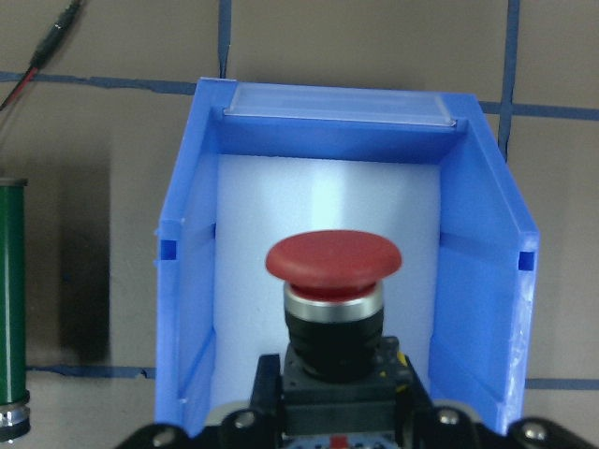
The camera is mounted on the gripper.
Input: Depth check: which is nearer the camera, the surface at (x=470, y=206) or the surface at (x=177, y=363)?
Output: surface at (x=177, y=363)
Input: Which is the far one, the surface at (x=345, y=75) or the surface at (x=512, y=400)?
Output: surface at (x=345, y=75)
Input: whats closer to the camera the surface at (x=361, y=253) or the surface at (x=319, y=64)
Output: surface at (x=361, y=253)
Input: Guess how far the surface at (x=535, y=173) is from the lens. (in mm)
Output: 371
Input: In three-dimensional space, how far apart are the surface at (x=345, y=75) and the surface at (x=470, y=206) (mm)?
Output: 149
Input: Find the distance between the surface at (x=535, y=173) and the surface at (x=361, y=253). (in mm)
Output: 302
